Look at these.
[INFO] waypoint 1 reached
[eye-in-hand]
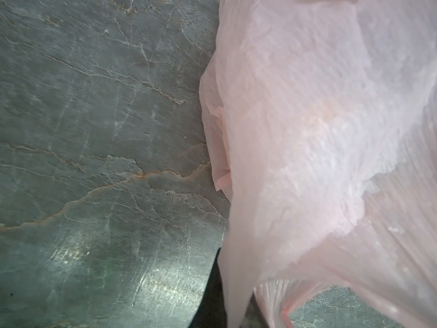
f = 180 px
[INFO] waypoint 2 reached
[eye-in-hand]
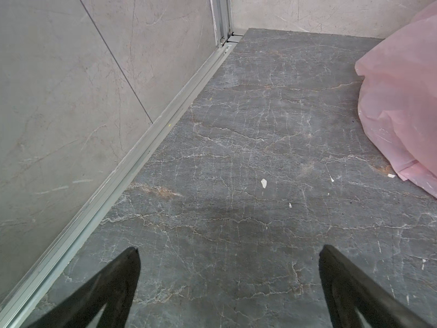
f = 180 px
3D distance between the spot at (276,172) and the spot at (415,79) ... 6 inches
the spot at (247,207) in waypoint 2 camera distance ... 8 inches
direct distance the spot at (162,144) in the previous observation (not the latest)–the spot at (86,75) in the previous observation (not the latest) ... 3 inches
